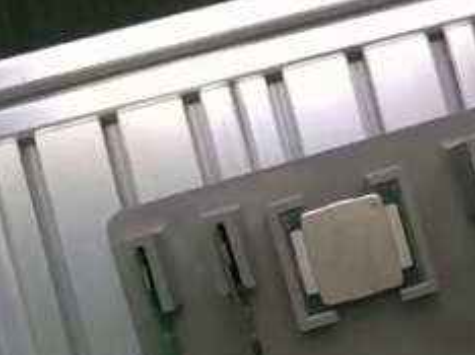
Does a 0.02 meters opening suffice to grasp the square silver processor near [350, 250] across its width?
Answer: No.
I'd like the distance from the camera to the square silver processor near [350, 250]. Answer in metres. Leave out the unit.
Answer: 0.35
